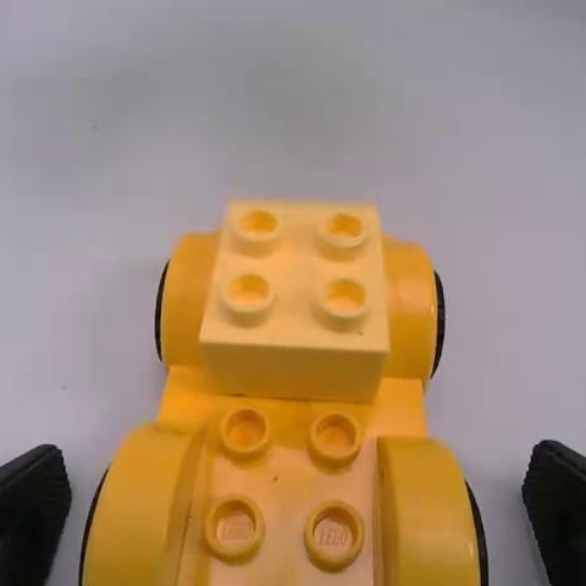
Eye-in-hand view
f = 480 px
[request] wrist view, fingers at the pale yellow block at (293,368), up or down?
[reply] up
